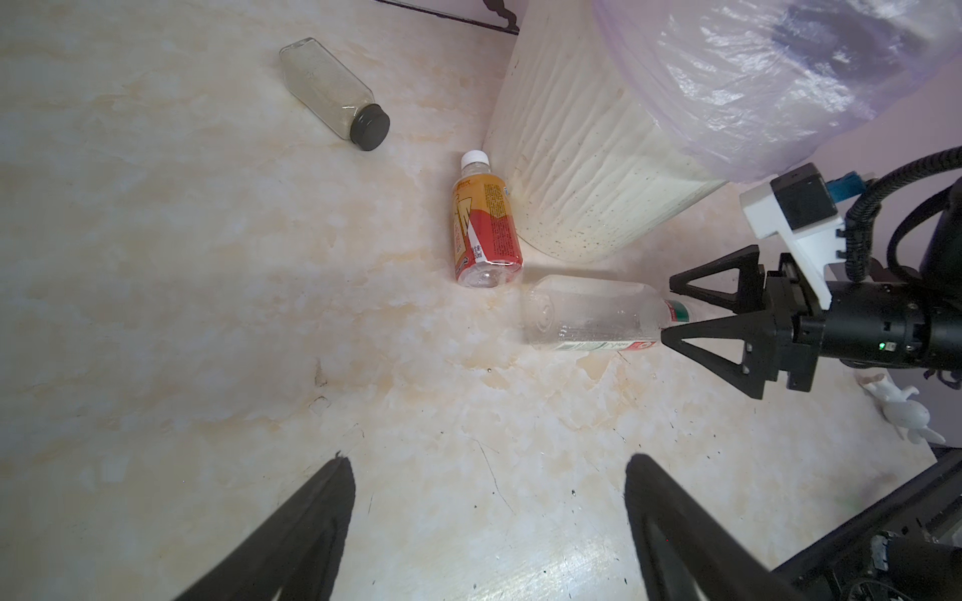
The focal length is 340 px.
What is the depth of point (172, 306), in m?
0.248
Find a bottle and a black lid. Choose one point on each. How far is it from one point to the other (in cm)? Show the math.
Bottle: pixel (325, 86), depth ≈ 32.2 cm
Black lid: pixel (372, 121), depth ≈ 32.8 cm
Offset across the image ≈ 5.2 cm
Depth offset = 32.8 - 32.2 = 0.6 cm
Straight-line distance = sqrt(offset across the image^2 + depth offset^2) = sqrt(5.2^2 + 0.6^2) = 5.2 cm
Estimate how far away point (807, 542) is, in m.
0.355
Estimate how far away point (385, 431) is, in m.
0.264
